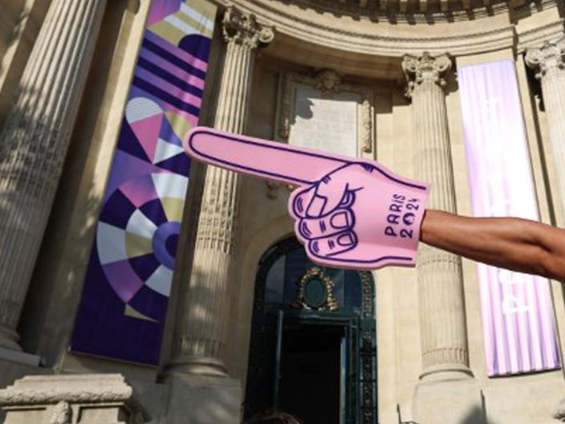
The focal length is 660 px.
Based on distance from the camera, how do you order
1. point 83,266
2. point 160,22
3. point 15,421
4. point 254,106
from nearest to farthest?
point 15,421, point 83,266, point 160,22, point 254,106

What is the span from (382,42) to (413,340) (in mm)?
8054

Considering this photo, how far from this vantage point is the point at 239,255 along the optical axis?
51.2 feet

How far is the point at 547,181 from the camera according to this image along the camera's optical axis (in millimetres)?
15750

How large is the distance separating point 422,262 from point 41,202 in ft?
25.0

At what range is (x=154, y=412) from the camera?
1229cm

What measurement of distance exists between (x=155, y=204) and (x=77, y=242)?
159 cm

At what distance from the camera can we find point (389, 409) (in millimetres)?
14915

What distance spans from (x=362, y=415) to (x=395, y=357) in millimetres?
1452

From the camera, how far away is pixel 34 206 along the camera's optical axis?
12.1 meters

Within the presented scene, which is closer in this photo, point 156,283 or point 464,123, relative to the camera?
point 156,283

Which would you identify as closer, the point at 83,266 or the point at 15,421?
the point at 15,421

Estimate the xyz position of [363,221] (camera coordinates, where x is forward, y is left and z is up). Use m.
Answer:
(1.72, -0.22, -0.02)

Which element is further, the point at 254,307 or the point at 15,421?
the point at 254,307

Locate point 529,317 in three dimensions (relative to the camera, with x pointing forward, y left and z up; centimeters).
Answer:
(1343, -524, -227)

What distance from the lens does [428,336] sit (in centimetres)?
1433

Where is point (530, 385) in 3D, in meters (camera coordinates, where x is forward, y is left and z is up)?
(13.05, -5.09, -3.58)

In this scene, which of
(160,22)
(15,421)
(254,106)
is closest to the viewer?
(15,421)

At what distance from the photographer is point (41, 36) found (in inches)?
525

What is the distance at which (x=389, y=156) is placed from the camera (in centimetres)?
1795

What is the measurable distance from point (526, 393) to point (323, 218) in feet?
41.8

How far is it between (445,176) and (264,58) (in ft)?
19.2

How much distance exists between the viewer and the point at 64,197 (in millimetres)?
13230
